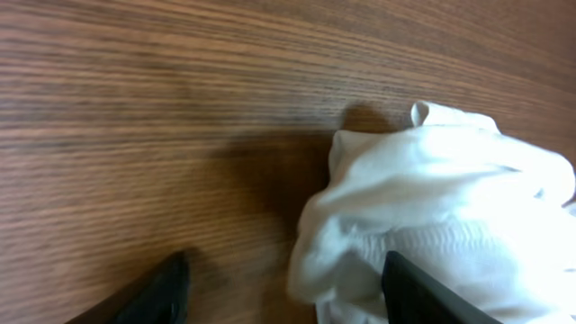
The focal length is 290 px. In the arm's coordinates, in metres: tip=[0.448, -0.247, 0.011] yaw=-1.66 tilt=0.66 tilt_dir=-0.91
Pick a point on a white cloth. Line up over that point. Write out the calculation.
White cloth: at (446, 193)
Going straight down, the gripper lands at: (285, 265)
Gap right in the image ≈ 0.044 m
Gap up in the image ≈ 0.024 m
Image right, in the arm's axes = (cos(yaw), sin(yaw)) = (cos(-1.66), sin(-1.66)) = (-0.089, -0.996)
Image up, in the arm's axes = (-sin(yaw), cos(yaw)) = (0.996, -0.089)
Move = gap right * image right + gap up * image up = 0.044 * (-0.089, -0.996) + 0.024 * (0.996, -0.089) = (0.020, -0.046) m
New position = tip + move = (0.448, -0.247) + (0.020, -0.046) = (0.468, -0.293) m
Distance to move = sqrt(0.020^2 + (-0.046)^2) = 0.050 m
Lined up already (within 0.02 m)? 0.050 >= 0.02, so no
